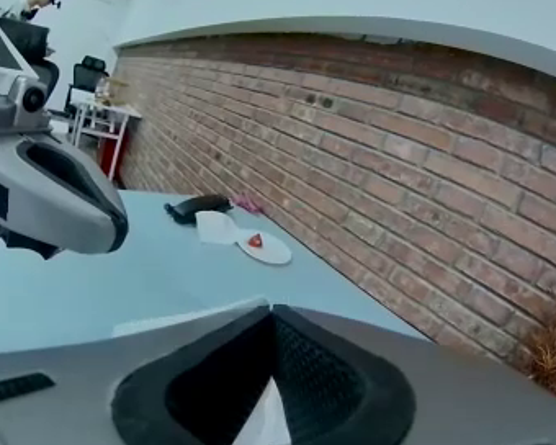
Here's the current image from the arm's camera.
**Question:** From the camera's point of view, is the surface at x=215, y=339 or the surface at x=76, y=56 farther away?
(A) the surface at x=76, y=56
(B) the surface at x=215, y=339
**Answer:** A

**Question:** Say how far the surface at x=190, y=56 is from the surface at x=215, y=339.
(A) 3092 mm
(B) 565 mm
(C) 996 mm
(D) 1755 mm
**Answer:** D

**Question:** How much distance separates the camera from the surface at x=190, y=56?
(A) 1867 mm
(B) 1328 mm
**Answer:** B

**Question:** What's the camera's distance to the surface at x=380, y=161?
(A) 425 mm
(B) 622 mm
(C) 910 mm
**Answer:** B

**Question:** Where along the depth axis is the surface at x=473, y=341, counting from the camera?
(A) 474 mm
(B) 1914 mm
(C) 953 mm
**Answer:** A

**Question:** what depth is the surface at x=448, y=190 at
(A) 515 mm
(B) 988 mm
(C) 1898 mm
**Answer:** A

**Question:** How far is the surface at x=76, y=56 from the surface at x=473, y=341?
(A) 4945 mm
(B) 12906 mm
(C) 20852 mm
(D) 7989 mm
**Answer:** A

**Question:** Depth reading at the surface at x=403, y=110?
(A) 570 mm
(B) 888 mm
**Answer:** A

